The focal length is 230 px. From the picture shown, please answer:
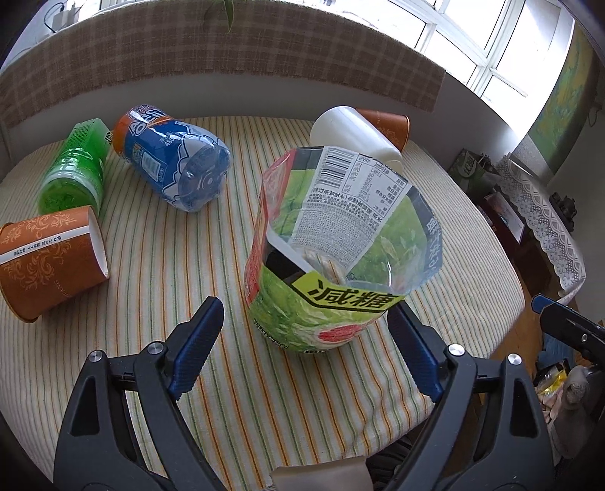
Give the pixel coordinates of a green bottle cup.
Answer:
(74, 170)

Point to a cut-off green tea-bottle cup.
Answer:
[333, 264]

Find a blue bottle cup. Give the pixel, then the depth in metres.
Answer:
[174,166], 0.136 metres

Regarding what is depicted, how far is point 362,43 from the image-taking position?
0.285m

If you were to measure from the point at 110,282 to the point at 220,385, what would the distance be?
10.7 cm

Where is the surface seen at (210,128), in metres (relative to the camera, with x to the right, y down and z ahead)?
(-0.124, -0.148, 0.268)

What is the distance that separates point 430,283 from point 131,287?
259mm

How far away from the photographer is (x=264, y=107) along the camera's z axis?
34.5cm

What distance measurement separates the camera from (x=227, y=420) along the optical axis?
0.100 m

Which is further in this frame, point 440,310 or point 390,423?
point 440,310

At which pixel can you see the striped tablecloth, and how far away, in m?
(170,264), 0.149 m

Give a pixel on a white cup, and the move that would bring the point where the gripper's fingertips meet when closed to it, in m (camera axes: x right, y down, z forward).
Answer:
[356, 136], offset (0.053, -0.138, 0.082)

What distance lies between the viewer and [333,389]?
12.8 cm

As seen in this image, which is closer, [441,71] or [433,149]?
[441,71]

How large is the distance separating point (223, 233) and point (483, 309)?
11.43 inches

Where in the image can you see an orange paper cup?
[49,261]

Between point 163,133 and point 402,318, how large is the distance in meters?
0.195

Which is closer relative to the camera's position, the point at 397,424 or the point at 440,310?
the point at 397,424

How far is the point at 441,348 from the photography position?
0.225 ft

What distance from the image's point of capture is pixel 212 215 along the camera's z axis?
0.186 metres

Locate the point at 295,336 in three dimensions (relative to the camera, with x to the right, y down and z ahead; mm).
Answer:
(-3, 46, 105)

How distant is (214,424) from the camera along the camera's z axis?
0.314 feet

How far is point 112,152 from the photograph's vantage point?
19.8 cm
